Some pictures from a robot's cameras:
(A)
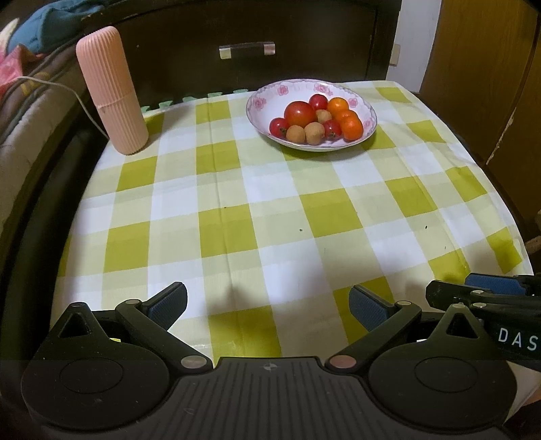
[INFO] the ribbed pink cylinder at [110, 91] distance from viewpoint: 23cm.
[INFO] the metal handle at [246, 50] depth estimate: 34cm.
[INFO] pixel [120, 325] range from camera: 8cm.
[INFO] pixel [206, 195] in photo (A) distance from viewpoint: 28cm.
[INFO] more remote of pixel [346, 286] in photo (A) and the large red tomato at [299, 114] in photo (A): The large red tomato at [299, 114] in photo (A).
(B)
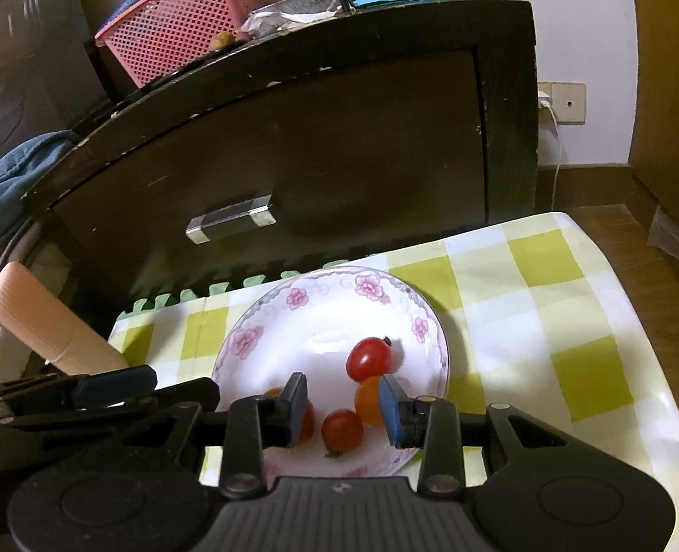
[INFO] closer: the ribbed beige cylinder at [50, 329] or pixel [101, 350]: The ribbed beige cylinder at [50, 329].
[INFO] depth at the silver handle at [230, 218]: 29cm.
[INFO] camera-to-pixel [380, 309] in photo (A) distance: 10cm.
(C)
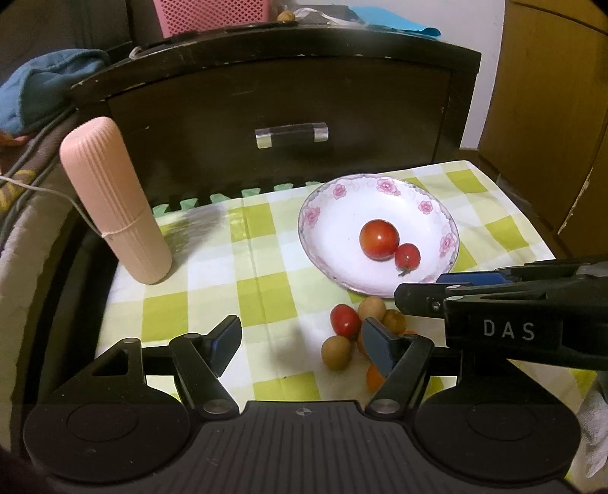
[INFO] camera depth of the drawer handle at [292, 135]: 33cm.
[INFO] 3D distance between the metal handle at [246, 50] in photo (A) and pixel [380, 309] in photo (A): 41cm.
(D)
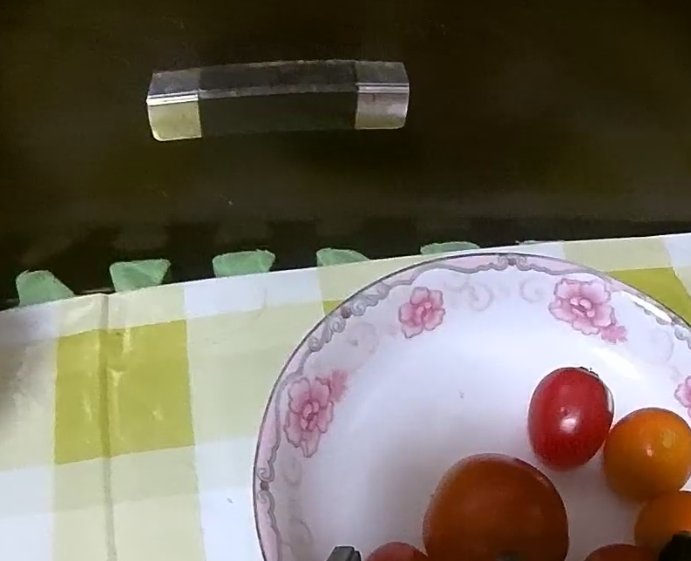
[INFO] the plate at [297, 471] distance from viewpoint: 20cm.
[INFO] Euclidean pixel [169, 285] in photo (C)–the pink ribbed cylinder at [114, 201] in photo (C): 13cm.
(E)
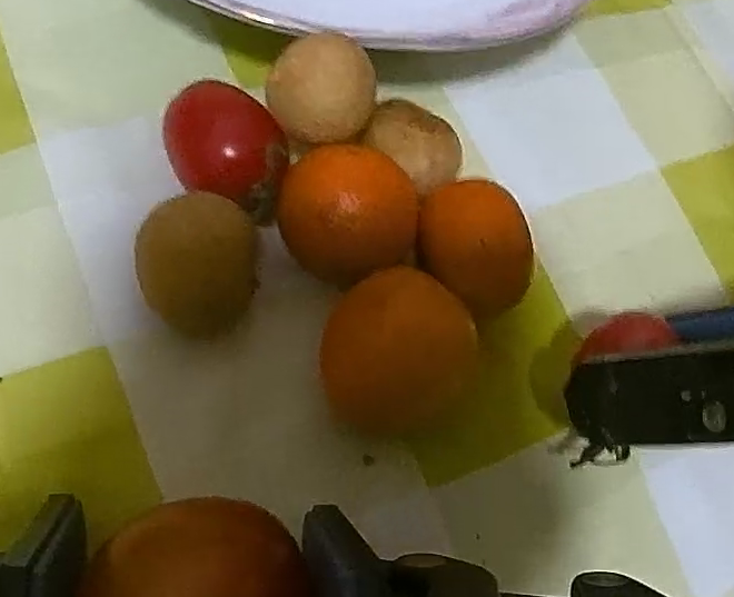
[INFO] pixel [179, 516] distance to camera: 13cm.
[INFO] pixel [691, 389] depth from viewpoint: 15cm.
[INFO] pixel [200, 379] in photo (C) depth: 7cm.
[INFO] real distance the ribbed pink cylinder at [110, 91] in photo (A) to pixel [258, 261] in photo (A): 27cm.
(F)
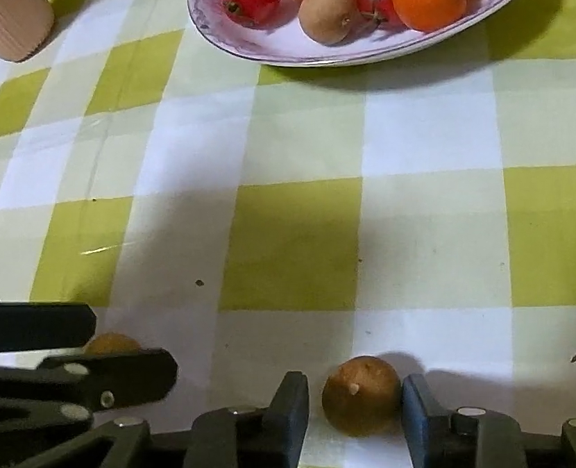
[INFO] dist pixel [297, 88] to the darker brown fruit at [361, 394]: 16cm.
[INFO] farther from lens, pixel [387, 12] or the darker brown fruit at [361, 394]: Pixel [387, 12].
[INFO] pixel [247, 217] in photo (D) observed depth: 28cm.
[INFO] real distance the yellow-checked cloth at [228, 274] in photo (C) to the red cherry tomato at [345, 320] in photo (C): 14cm.
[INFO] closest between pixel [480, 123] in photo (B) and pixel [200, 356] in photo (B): Pixel [480, 123] in photo (B).
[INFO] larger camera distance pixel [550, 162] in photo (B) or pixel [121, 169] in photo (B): Pixel [550, 162] in photo (B).
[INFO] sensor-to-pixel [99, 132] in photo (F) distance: 28cm.
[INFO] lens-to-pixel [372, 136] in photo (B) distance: 25cm.
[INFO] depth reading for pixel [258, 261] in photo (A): 24cm.
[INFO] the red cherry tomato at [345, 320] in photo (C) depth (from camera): 25cm.
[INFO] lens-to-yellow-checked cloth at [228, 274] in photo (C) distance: 31cm.
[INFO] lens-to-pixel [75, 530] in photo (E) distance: 13cm.
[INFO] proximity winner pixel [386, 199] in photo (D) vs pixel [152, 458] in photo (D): Pixel [152, 458] in photo (D).
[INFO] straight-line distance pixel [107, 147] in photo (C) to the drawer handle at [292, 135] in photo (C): 22cm.
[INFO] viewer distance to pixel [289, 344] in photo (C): 26cm.
